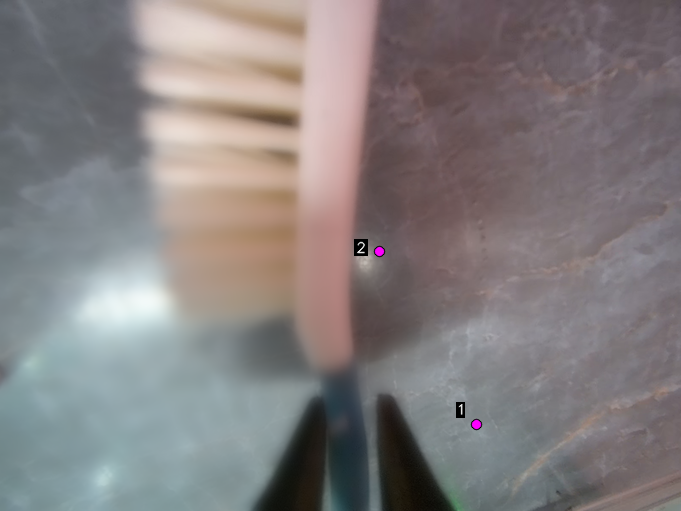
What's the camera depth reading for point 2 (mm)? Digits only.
91
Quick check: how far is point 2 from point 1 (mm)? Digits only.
109
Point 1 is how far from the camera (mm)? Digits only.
141
